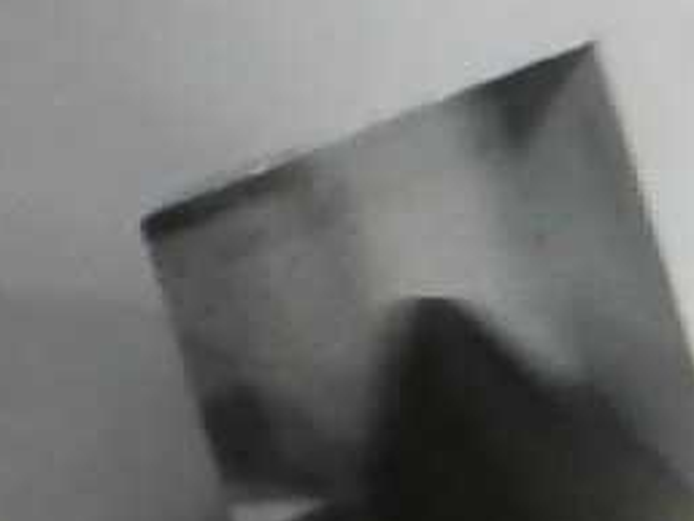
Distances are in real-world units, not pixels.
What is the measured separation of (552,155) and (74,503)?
2.29 inches

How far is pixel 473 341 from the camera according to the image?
0.114m

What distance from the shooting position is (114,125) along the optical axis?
0.102 m

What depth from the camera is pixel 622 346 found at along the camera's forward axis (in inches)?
5.35

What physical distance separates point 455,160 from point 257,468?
0.112ft

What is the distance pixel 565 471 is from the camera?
9.6cm

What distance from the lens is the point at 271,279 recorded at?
121mm

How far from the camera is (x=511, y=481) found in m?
0.096

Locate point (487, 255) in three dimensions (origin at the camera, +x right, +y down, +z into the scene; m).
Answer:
(0.013, -0.001, 0.132)

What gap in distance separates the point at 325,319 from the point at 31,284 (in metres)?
0.034

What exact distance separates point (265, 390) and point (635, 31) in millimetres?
47

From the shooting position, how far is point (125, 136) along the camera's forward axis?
0.102 meters

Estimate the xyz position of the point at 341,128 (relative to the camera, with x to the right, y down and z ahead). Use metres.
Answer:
(0.000, -0.011, 0.112)

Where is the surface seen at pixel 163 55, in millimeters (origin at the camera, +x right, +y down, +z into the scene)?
(-14, -16, 104)

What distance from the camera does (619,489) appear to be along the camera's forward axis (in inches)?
3.71

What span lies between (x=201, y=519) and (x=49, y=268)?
22mm

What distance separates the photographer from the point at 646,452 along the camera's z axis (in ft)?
0.454
